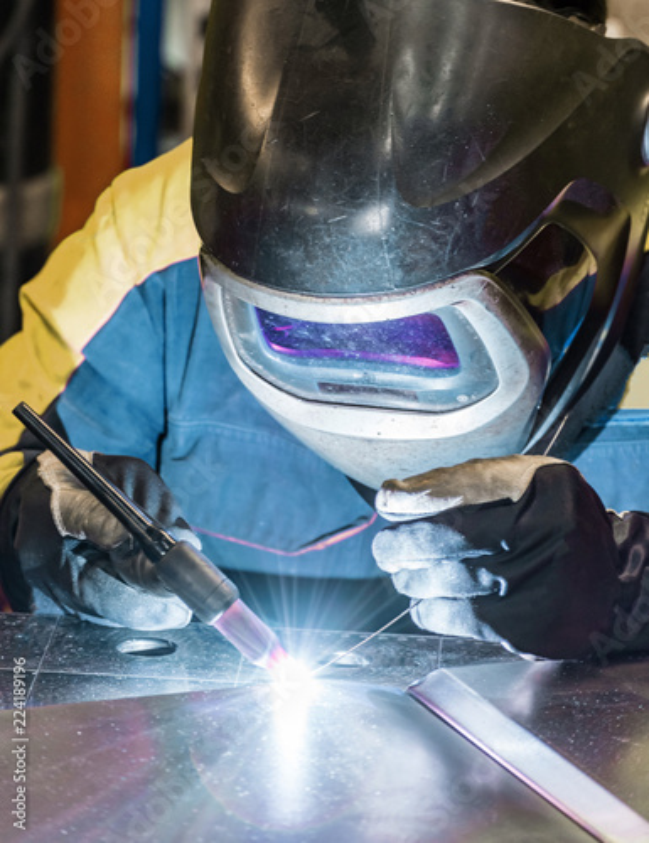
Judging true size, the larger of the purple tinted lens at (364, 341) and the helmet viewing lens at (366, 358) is the helmet viewing lens.
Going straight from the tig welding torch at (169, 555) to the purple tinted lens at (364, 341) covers 177 mm.
